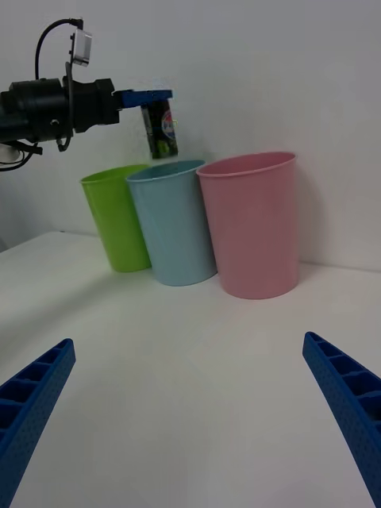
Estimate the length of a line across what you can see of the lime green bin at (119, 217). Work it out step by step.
Real span ≈ 23.5 cm
Opposite edges: (114, 168), (116, 270)
Span in pixels = √((116 − 114)² + (270 − 168)²) = 102 px
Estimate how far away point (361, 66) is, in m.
0.40
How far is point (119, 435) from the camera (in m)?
0.34
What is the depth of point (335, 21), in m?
0.40
